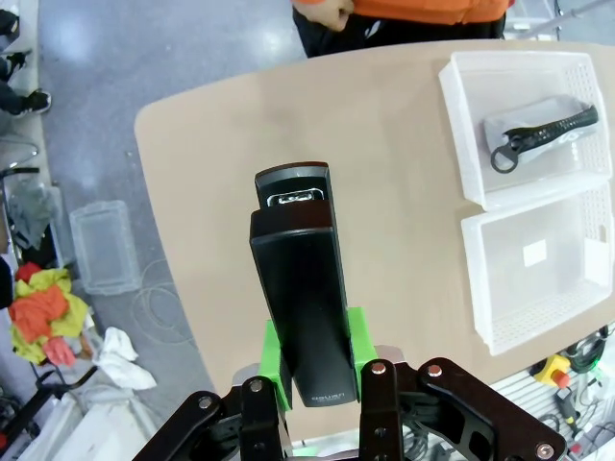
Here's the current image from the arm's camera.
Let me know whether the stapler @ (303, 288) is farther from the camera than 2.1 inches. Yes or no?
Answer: yes
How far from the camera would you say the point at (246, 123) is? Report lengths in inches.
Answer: Looks like 17.8 inches.
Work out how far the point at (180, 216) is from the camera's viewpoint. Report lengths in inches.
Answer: Approximately 18.5 inches.
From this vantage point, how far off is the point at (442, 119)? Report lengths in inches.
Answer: I'd estimate 18.2 inches.
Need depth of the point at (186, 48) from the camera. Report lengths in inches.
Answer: 47.5 inches, roughly.
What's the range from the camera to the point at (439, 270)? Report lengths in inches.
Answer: I'd estimate 19.8 inches.
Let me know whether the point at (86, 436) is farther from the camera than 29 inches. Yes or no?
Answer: yes
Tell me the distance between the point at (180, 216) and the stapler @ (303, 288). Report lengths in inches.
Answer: Roughly 15.7 inches in a straight line.
